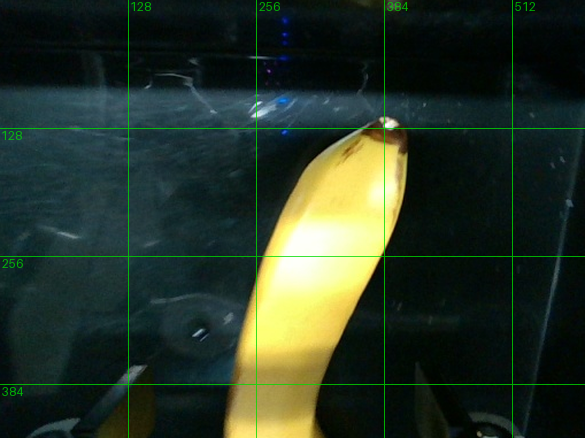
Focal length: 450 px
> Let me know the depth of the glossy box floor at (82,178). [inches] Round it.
7
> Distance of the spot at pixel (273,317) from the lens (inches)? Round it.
6
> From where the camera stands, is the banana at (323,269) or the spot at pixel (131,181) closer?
banana at (323,269)
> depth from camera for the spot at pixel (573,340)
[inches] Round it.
7
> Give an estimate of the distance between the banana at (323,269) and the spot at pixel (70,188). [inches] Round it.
4
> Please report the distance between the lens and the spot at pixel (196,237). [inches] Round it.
7
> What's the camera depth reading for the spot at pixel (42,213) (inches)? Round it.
7
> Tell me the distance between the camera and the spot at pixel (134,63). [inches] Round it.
6
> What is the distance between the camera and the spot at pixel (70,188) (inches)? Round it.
7
